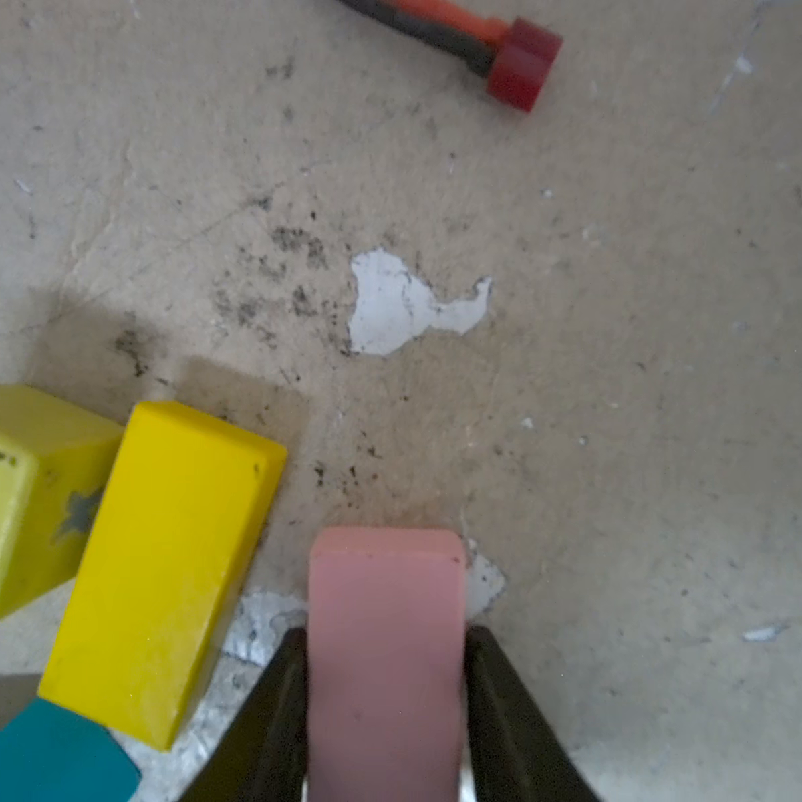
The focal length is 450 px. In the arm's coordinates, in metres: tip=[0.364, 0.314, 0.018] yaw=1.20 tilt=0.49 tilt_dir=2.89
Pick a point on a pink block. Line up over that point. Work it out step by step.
Pink block: pixel (385, 666)
Going straight down, the gripper lands at: (379, 656)
Error right in the picture ≈ 0.002 m
Error up in the picture ≈ 0.004 m
Picture right, in the arm's axes = (cos(yaw), sin(yaw)) = (cos(1.20), sin(1.20)) = (0.362, 0.932)
Picture up, in the arm's axes = (-sin(yaw), cos(yaw)) = (-0.932, 0.362)
Move = error right × picture right + error up × picture up = 0.002 × (0.362, 0.932) + 0.004 × (-0.932, 0.362) = (-0.003, 0.003) m
Goal = tip + move = (0.364, 0.314) + (-0.003, 0.003) = (0.361, 0.317) m
Length of the move = √((-0.003)² + 0.003²) = 0.004 m
Lined up to begin with (within 0.02 m)? 0.004 < 0.02, so yes
